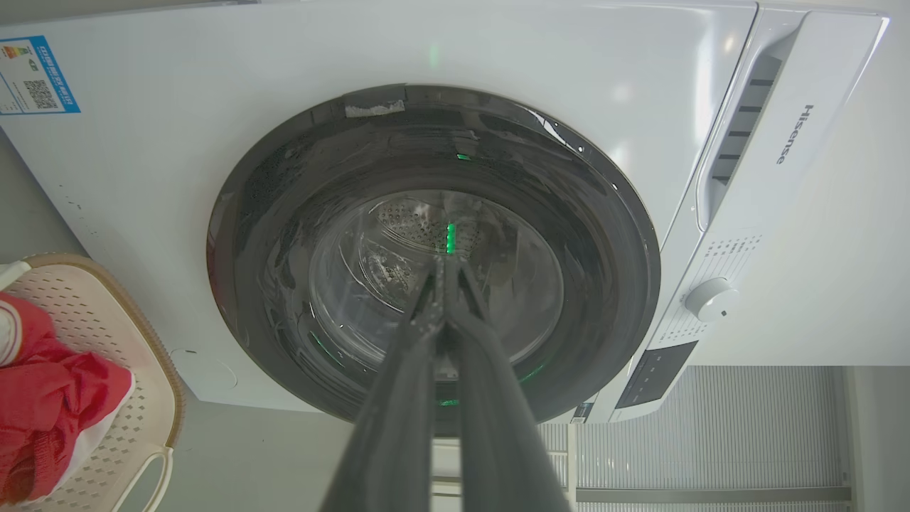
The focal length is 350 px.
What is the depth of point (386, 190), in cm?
32.9
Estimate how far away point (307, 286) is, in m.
0.401
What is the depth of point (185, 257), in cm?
42.0
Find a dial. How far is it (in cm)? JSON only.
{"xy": [710, 298], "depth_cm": 43.9}
